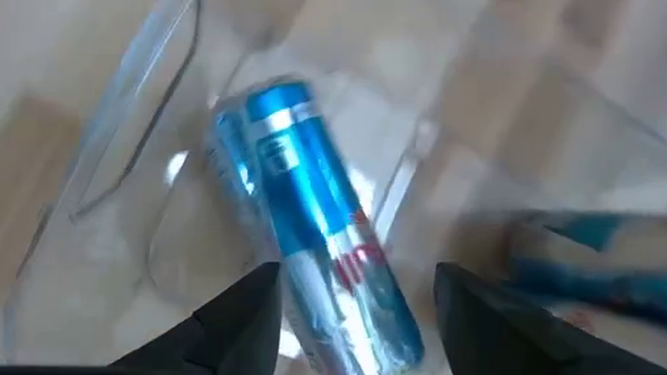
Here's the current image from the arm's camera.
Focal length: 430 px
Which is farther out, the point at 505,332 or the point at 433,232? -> The point at 433,232.
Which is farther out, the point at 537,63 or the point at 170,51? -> The point at 537,63.
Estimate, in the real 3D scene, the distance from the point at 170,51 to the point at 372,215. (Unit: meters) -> 0.137 m.
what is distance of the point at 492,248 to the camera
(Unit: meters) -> 0.258 m.
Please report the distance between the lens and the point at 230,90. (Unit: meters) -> 0.225 m.
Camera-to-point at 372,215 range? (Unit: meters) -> 0.240 m.
